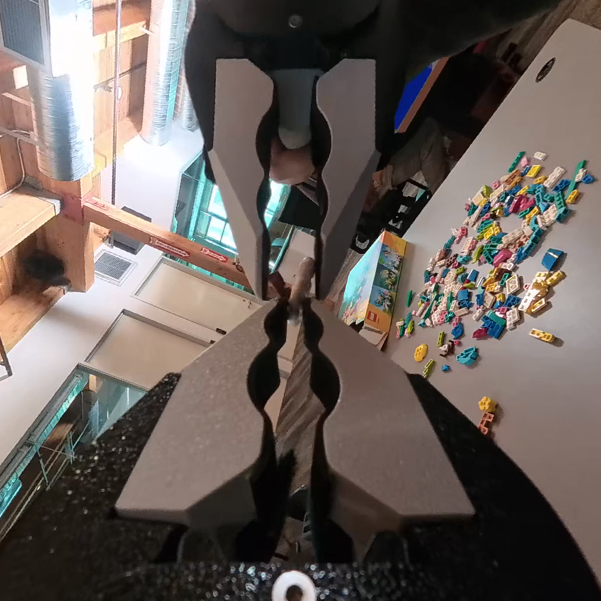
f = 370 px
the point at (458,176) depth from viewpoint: 0.80 m.
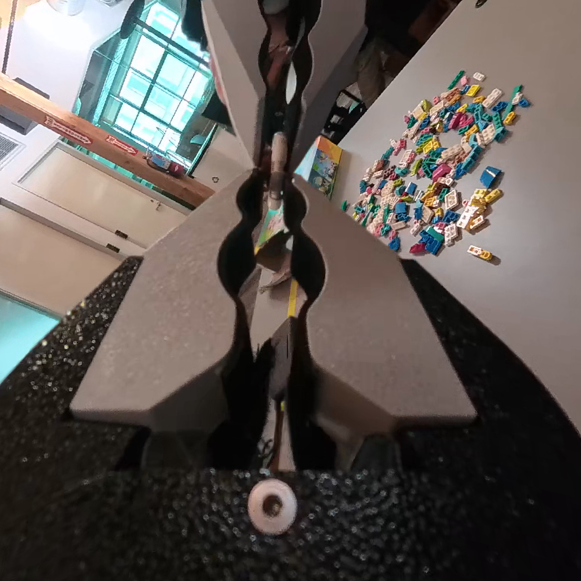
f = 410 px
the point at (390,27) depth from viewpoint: 1.73 m.
